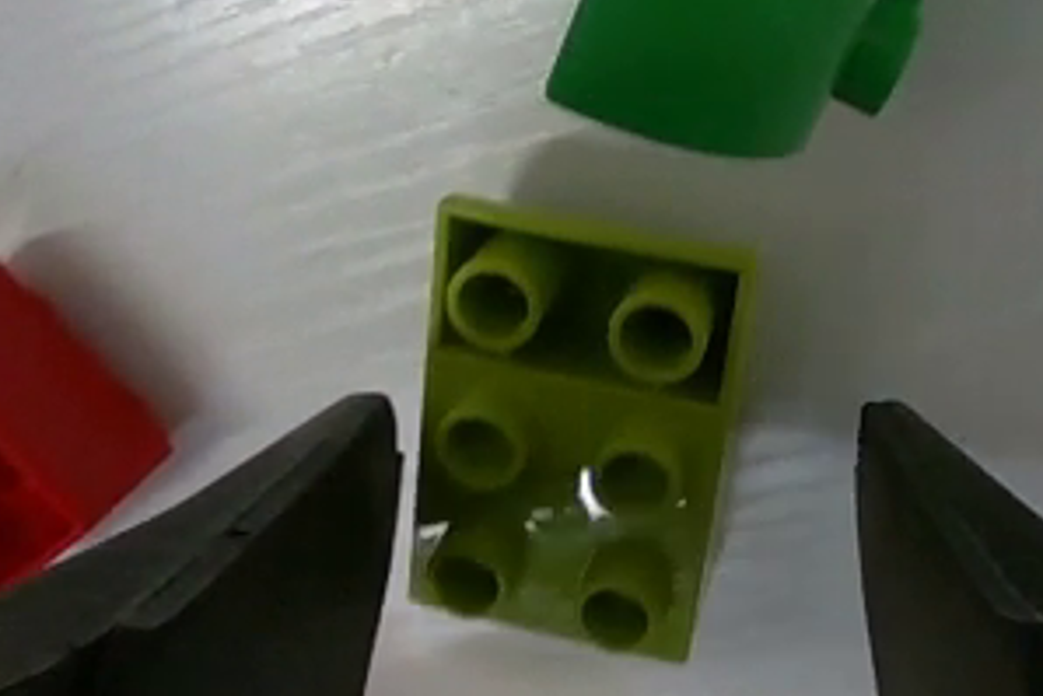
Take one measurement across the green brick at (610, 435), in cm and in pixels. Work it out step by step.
Real size ≈ 3.1 cm
Edge pixels: (424, 405), (725, 455)
Size in the image = √((725 - 424)² + (455 - 405)²) = 305 px
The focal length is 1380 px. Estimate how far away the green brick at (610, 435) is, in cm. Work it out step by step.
Distance from the camera = focal length · real size / size in the image = 1380 · 3.1 / 305 = 14.0 cm
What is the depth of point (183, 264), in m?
0.162
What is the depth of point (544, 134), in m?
0.148
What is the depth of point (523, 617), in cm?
14.7
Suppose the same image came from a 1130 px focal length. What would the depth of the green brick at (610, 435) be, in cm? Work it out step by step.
Distance from the camera = focal length · real size / size in the image = 1130 · 3.1 / 305 = 11.5 cm
